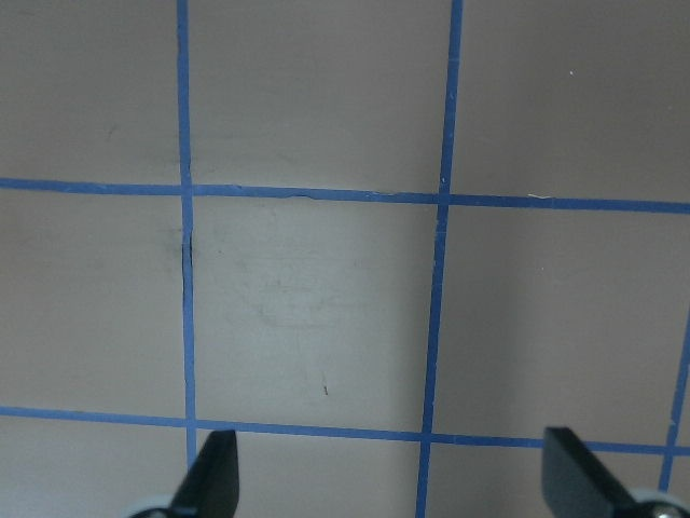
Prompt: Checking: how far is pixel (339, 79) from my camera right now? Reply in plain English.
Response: Pixel (339, 79) has a depth from the camera of 445 mm.

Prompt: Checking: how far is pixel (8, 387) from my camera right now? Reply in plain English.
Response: Pixel (8, 387) has a depth from the camera of 514 mm.

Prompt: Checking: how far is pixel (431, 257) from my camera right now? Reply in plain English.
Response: Pixel (431, 257) has a depth from the camera of 469 mm.

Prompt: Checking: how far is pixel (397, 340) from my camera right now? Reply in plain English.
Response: Pixel (397, 340) has a depth from the camera of 485 mm.

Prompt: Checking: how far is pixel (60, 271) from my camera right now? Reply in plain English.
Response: Pixel (60, 271) has a depth from the camera of 489 mm.

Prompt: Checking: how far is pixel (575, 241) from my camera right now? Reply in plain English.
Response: Pixel (575, 241) has a depth from the camera of 460 mm.

